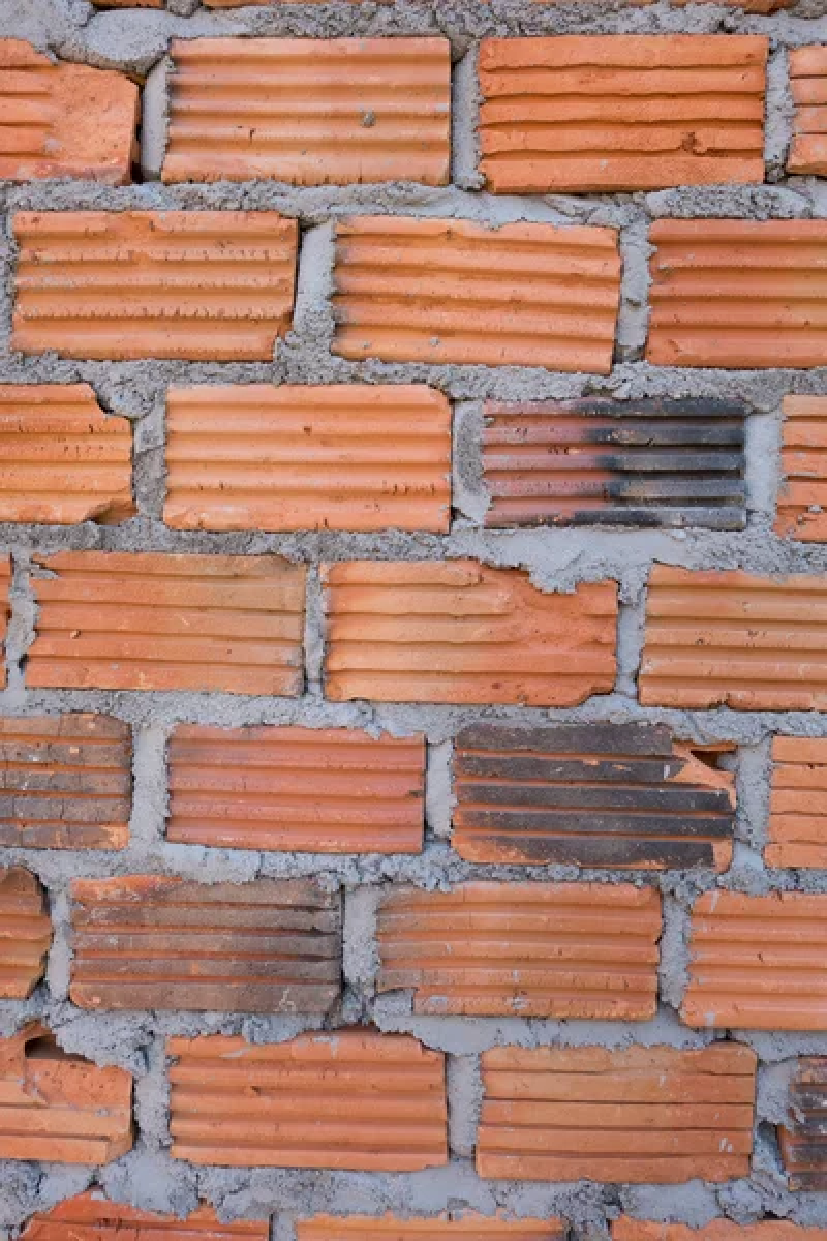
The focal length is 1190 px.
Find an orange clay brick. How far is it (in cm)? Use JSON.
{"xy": [466, 636], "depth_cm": 65.7}
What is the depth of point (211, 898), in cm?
66.8
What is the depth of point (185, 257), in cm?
65.0
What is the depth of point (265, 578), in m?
0.658
